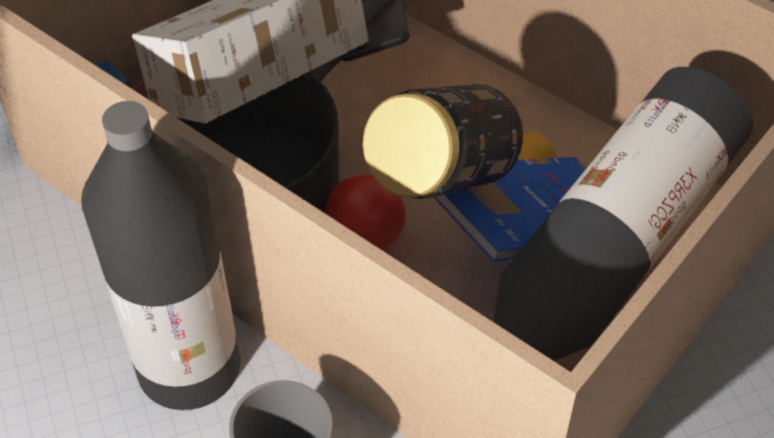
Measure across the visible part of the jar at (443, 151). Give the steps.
True span ≈ 8.2 cm
Edges: (438, 86), (447, 193)
Apparent span = sqrt((447 - 438)^2 + (193 - 86)^2) = 107 px
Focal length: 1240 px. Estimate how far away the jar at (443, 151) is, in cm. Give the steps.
Distance from the camera = focal length * true span / apparent span = 1240 * 8.2 / 107 = 95.0 cm
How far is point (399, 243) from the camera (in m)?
1.12
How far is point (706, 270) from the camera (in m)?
0.94
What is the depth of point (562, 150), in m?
1.19
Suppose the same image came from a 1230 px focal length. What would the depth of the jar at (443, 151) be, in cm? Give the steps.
Distance from the camera = focal length * true span / apparent span = 1230 * 8.2 / 107 = 94.3 cm
